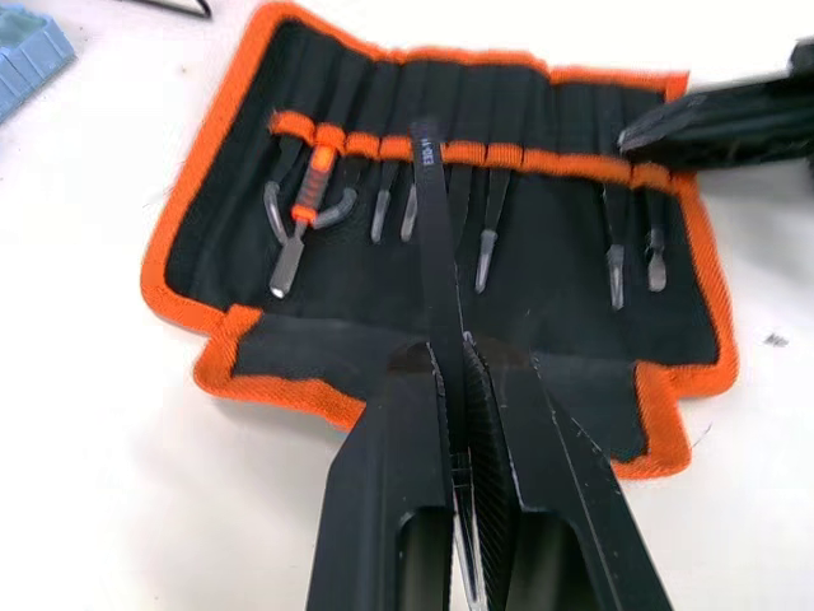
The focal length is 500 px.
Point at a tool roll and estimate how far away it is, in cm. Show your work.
Location: (589, 270)
Opposite edges: (175, 190), (724, 289)
Apparent size = √((724 − 175)² + (289 − 190)²) = 558 px
Actual size ≈ 22.4 cm
Distance = focal length × actual size / apparent size = 500 × 22.4 / 558 = 20.1 cm
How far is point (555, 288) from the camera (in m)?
0.19
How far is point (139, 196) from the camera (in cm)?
22.9
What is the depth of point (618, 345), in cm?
18.2
